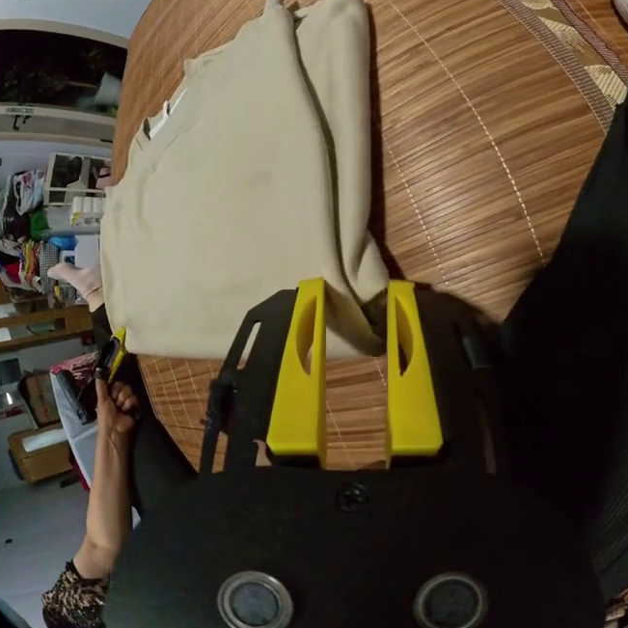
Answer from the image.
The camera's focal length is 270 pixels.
Query: Estimate how far the surface at (523, 208) lies from the surface at (434, 217) in the physical scene.
Result: 6.5 cm
Query: Give me the direct distance from the surface at (138, 288) to the surface at (357, 152).
Result: 46.4 cm
Query: Now determine: the surface at (523, 208) or the surface at (199, 350), which is farther from the camera?
Result: The surface at (199, 350)
Query: Which is the more faraway one, the surface at (138, 288) or the surface at (434, 217)?
Result: The surface at (138, 288)
Query: Farther one, the surface at (149, 342) or the surface at (180, 160)?
Result: The surface at (149, 342)
Query: How far is the surface at (357, 152) from me, looking through this camera?
Result: 17.8 cm
Query: What's the as-the-crow-flies distance from the surface at (180, 160) to the surface at (149, 342)?
Result: 32.0 cm
